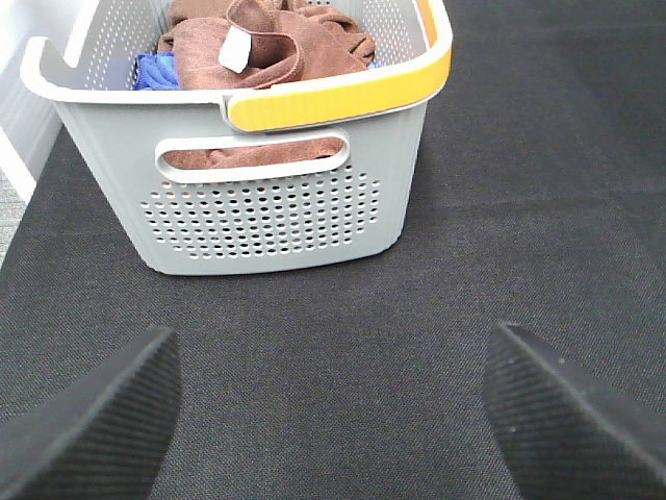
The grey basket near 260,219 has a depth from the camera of 14.6 inches.
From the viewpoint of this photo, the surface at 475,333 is 15.4 inches away.
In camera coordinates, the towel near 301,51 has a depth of 16.8 inches.
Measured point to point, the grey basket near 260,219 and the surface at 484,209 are 8.5 inches apart.
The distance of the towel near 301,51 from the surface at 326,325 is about 8.9 inches.
